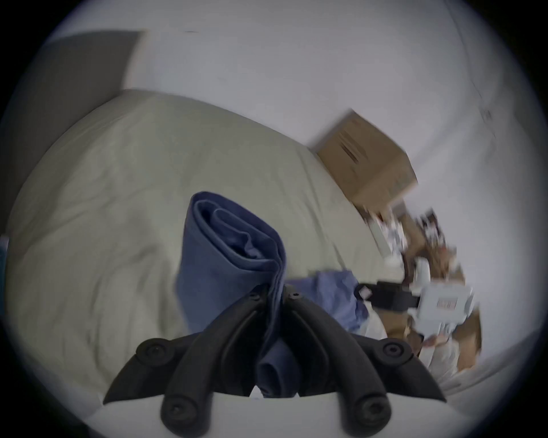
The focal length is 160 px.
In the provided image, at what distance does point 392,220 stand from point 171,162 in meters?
1.812

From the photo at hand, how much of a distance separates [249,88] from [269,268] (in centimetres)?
105.0

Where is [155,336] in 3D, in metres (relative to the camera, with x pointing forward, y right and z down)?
(0.154, -0.175, 0.171)

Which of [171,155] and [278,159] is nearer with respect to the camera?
[171,155]

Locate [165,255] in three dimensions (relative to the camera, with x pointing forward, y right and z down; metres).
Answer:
(0.238, -0.190, 0.063)

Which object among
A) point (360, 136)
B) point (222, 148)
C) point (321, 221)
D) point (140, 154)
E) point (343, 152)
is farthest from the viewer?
point (343, 152)

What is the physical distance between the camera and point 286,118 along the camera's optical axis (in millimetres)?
982

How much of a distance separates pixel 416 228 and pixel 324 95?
1.712 m

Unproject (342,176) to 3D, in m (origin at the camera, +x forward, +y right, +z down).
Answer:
(1.066, 0.484, -0.309)

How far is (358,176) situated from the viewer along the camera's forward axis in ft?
3.145

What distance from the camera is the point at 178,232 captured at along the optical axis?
279mm

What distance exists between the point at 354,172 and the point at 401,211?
2.046 m

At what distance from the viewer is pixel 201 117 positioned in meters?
0.610

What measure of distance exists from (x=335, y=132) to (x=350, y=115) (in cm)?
19.8

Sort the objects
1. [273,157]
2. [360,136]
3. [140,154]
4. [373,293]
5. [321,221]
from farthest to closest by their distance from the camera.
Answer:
[360,136] > [273,157] > [321,221] > [140,154] > [373,293]

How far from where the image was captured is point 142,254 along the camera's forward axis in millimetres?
214

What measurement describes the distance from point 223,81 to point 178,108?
13.14 inches

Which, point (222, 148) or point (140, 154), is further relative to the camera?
point (222, 148)

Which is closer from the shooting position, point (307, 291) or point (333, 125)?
point (307, 291)

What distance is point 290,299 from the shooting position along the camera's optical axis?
0.086 m

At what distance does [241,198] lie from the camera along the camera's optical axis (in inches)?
17.08

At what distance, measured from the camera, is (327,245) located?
52.6 centimetres

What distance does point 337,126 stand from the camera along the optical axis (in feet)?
3.631
